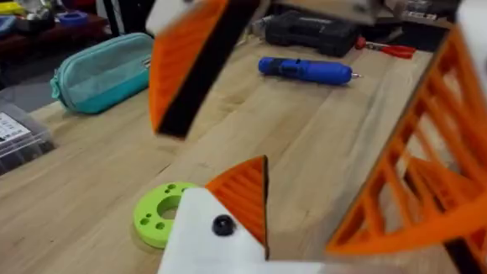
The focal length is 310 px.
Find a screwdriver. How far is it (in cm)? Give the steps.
Location: (306, 69)
Edge pixels: (257, 65), (353, 75)
Size in pixels = √((353 − 257)² + (75 − 65)²) = 97 px
Actual size ≈ 20.9 cm
Distance = focal length × actual size / size in pixels = 310 × 20.9 / 97 = 66.8 cm
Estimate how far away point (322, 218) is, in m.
0.373
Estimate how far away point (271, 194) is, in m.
0.403
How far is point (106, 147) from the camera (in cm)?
47.9
